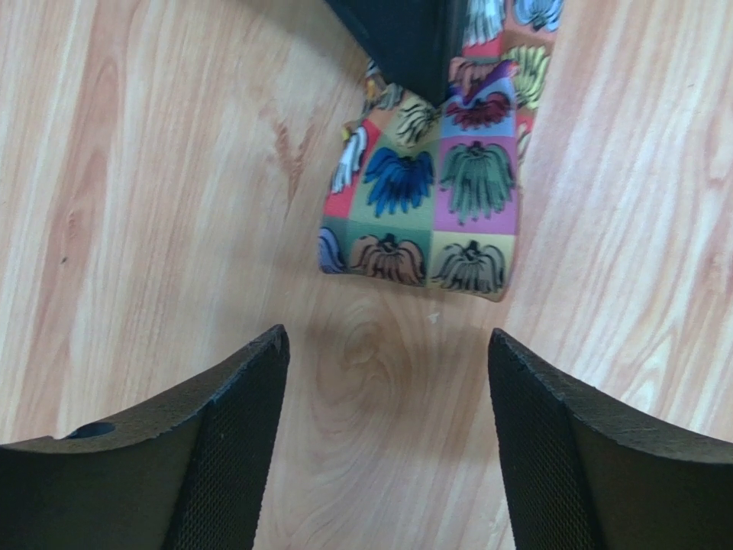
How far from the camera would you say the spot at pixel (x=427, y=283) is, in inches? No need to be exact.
5in
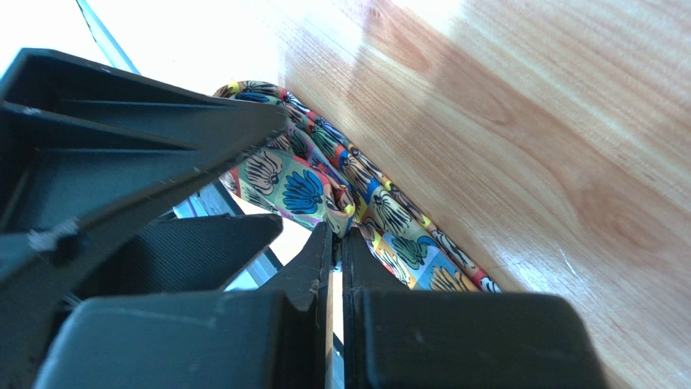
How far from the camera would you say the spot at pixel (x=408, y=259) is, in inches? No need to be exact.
5in
